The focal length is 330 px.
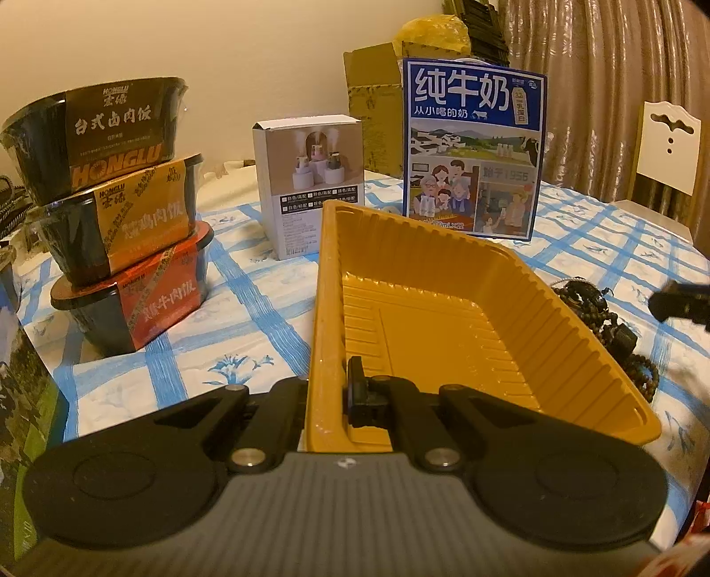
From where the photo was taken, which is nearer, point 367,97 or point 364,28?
point 367,97

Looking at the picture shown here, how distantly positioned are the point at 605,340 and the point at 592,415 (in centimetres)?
11.4

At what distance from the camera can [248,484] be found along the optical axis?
0.049 meters

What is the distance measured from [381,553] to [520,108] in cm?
54.1

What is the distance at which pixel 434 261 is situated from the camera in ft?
1.062

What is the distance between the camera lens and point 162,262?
29.0 cm

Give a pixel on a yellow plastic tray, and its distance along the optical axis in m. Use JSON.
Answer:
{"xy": [443, 275], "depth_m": 0.329}

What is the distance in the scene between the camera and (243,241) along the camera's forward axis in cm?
52.7

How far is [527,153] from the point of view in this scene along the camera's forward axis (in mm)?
434

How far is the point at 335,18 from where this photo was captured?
1032 millimetres

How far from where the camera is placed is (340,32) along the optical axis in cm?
107.4

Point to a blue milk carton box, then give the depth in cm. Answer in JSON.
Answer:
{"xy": [472, 150], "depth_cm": 45.2}

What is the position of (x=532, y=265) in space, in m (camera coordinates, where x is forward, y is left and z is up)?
(0.418, -0.267, 0.023)

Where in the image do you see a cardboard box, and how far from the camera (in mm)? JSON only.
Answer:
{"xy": [372, 116], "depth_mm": 900}

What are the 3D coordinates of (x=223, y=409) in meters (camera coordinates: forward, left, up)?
(0.076, 0.031, -0.033)

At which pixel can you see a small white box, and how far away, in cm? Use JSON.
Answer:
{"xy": [306, 182], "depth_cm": 42.1}

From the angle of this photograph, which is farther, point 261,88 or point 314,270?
point 261,88

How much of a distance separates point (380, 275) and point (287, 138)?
0.212 m

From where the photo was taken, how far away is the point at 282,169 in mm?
403

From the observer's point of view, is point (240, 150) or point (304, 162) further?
point (240, 150)

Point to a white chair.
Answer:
(666, 147)

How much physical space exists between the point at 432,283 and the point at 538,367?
140 millimetres
